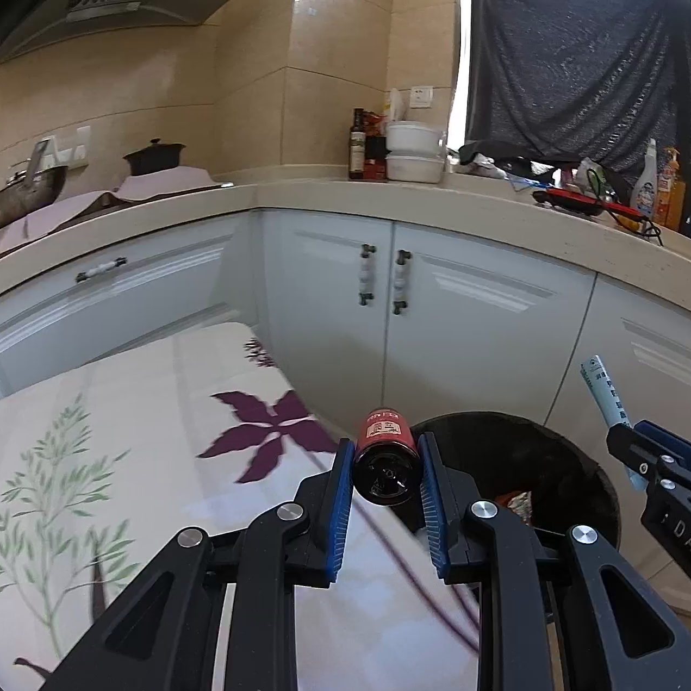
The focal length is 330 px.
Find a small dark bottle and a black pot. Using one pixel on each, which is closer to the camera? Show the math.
Small dark bottle: at (388, 469), depth ≈ 10.6 cm
Black pot: at (156, 158), depth ≈ 61.4 cm
Comparison: 10.6 < 61.4
Answer: small dark bottle
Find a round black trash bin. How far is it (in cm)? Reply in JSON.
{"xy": [512, 455], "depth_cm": 40.2}
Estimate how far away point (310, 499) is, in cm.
8.6
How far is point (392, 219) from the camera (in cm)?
53.1
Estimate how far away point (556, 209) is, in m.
0.63
